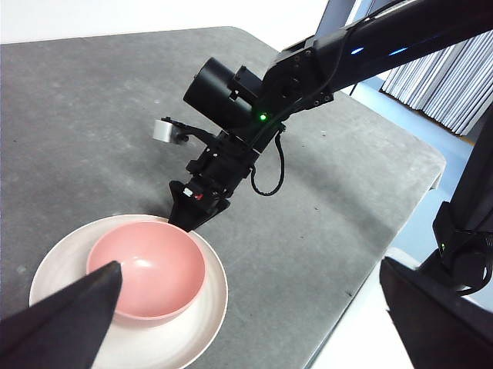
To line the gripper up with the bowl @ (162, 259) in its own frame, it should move 10.8 centimetres to the left and 15.7 centimetres down.
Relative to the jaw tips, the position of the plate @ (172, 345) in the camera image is lower.
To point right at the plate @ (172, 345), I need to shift 8.5 centimetres to the left and 21.5 centimetres down.
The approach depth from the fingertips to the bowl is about 25.3 centimetres.
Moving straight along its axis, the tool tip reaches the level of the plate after 18.0 centimetres.
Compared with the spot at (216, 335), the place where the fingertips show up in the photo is higher.
